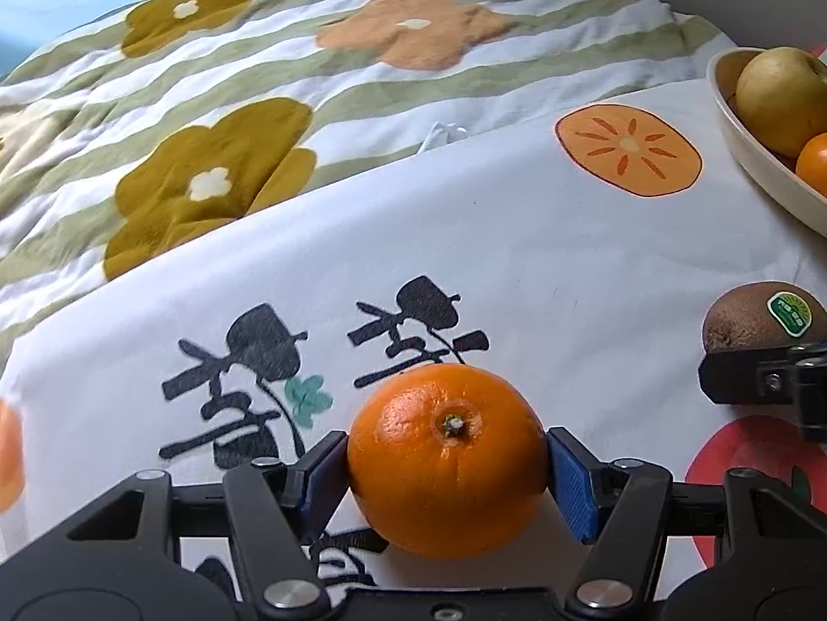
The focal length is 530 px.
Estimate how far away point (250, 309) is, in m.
0.21
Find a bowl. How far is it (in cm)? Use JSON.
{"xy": [763, 166], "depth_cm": 23.1}
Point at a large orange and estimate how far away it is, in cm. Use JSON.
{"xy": [447, 458], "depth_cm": 12.3}
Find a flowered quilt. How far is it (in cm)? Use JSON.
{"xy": [210, 102], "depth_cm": 59.6}
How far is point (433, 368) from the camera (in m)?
0.14
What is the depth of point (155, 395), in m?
0.18
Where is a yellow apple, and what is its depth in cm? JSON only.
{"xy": [786, 99], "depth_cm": 23.4}
